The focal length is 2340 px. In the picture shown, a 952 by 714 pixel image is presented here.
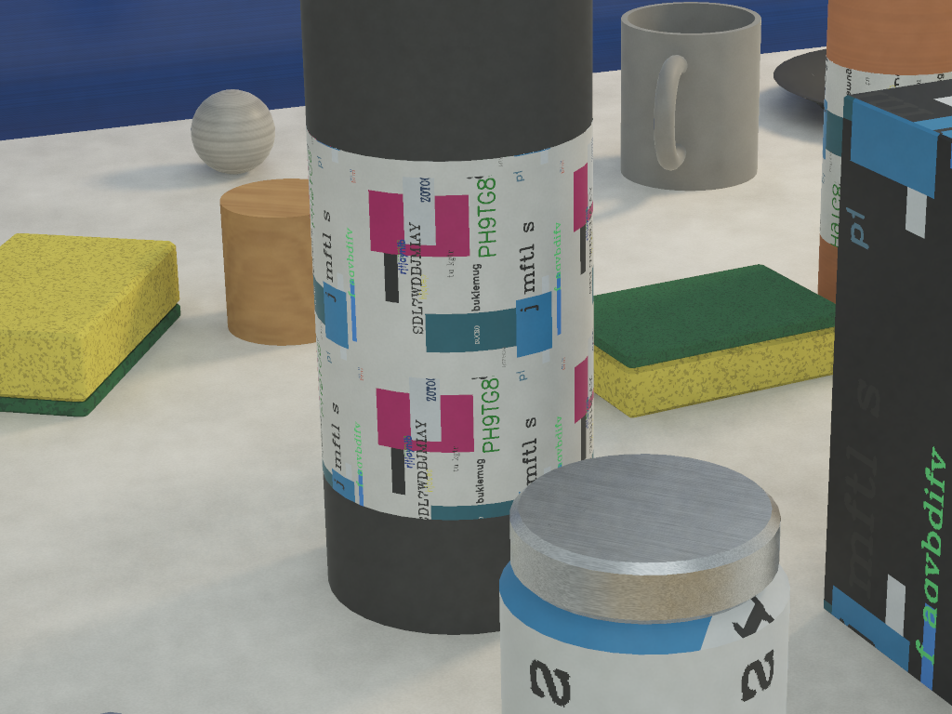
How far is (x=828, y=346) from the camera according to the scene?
91.9cm

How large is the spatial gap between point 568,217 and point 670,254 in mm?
369

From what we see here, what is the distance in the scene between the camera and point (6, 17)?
130.7 centimetres

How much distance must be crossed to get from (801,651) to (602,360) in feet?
0.678

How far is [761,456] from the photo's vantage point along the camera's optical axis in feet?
2.809

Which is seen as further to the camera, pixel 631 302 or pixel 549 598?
pixel 631 302

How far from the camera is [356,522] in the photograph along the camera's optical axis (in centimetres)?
73.5

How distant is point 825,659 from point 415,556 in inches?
5.12

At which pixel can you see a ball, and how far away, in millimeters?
(232,131), 1167 millimeters

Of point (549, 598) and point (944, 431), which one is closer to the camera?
point (549, 598)

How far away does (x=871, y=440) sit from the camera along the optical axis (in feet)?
2.299

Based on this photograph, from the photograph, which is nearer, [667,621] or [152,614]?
[667,621]

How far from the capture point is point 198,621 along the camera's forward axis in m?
0.746

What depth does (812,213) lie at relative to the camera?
1.116 m

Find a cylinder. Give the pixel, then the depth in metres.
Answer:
(269,262), 0.956 metres

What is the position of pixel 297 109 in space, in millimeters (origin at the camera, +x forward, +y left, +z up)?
(1305, 100, 138)

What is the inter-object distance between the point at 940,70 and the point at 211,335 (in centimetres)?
31.8

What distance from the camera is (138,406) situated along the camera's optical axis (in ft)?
2.990

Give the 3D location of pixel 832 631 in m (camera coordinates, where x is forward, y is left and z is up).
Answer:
(0.731, -0.112, -0.086)
